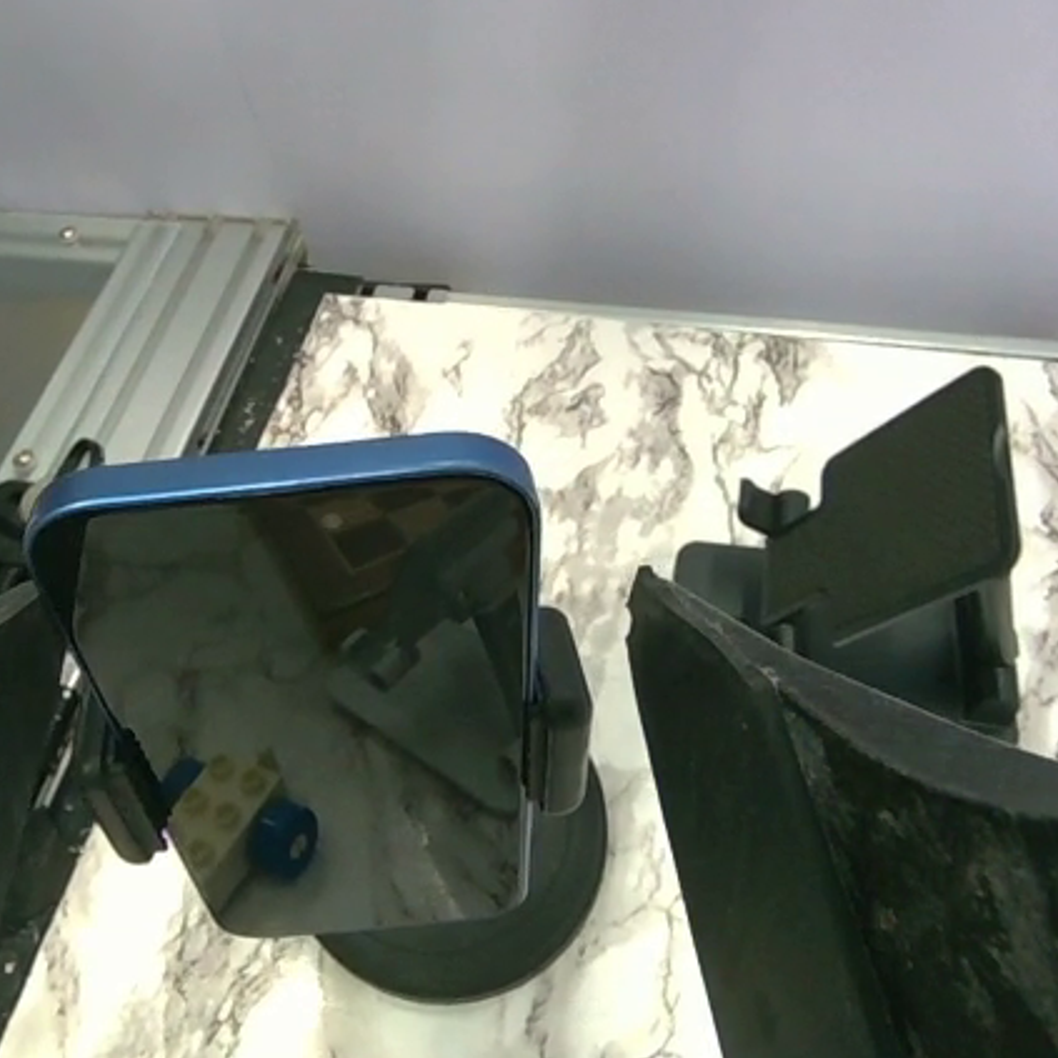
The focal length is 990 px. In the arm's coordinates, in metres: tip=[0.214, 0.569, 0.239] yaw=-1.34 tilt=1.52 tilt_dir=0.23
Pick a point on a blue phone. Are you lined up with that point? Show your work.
Blue phone: pixel (303, 619)
Where the gripper would land, going straight down: (344, 603)
Offset right in the picture: about -0.006 m
Offset up in the picture: about -0.004 m
Picture right, in the arm's axes = (cos(yaw), sin(yaw)) = (cos(-1.34), sin(-1.34)) = (0.229, -0.973)
Picture up, in the arm's axes = (-sin(yaw), cos(yaw)) = (0.973, 0.229)
Move = offset right * picture right + offset up * picture up = -0.006 * (0.229, -0.973) + (-0.004) * (0.973, 0.229) = (-0.005, 0.005) m
Target = tip + move = (0.214, 0.569) + (-0.005, 0.005) = (0.209, 0.574) m
Distance to move = sqrt((-0.005)^2 + 0.005^2) = 0.007 m
Lined up (within 0.02 m)? 0.007 < 0.02, so yes
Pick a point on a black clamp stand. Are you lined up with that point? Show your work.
Black clamp stand: pixel (881, 581)
Where the gripper would land, going straight down: (344, 603)
Offset right in the picture: about 0.132 m
Offset up in the picture: about 0.067 m
Picture right, in the arm's axes = (cos(yaw), sin(yaw)) = (cos(-1.34), sin(-1.34)) = (0.229, -0.973)
Picture up, in the arm's axes = (-sin(yaw), cos(yaw)) = (0.973, 0.229)
Move = offset right * picture right + offset up * picture up = 0.132 * (0.229, -0.973) + 0.067 * (0.973, 0.229) = (0.095, -0.113) m
Target = tip + move = (0.214, 0.569) + (0.095, -0.113) = (0.309, 0.456) m
Distance to move = sqrt(0.095^2 + (-0.113)^2) = 0.148 m
Lined up (within 0.02 m)? 0.148 >= 0.02, so no
